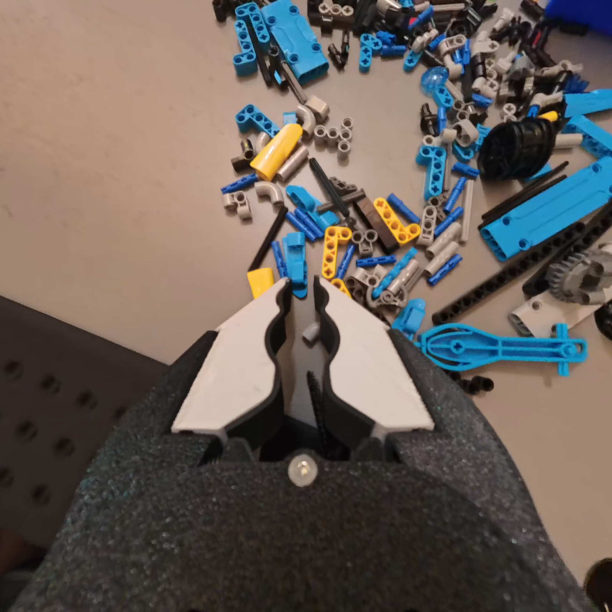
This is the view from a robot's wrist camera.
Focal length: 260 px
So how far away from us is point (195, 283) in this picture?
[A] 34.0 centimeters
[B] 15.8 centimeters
B
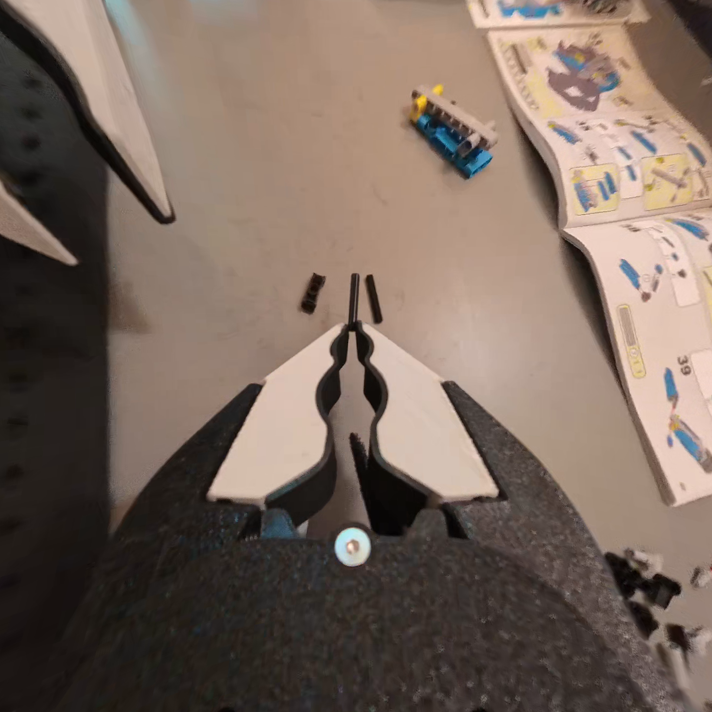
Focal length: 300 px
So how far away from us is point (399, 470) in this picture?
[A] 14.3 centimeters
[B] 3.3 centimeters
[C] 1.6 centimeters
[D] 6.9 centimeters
D
